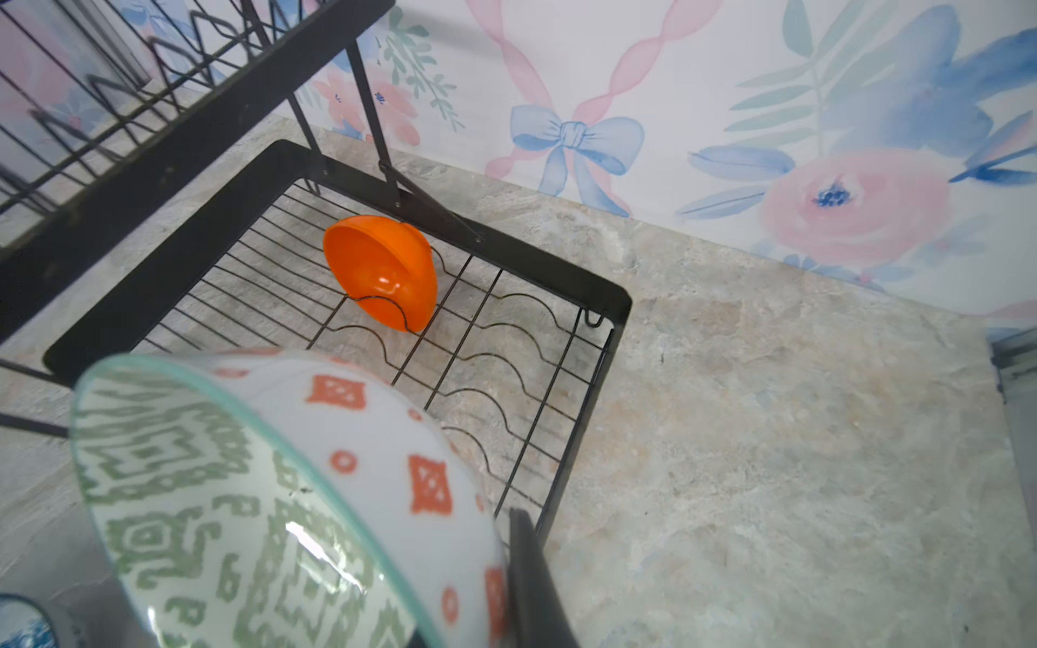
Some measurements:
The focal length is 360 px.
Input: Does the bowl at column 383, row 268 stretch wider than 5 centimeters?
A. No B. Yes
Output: B.
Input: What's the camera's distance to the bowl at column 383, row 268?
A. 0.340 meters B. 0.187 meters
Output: A.
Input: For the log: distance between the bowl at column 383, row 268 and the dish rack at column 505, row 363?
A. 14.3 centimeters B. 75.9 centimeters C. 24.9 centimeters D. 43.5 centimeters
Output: A.
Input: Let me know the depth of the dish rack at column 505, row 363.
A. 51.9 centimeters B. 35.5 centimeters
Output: B.
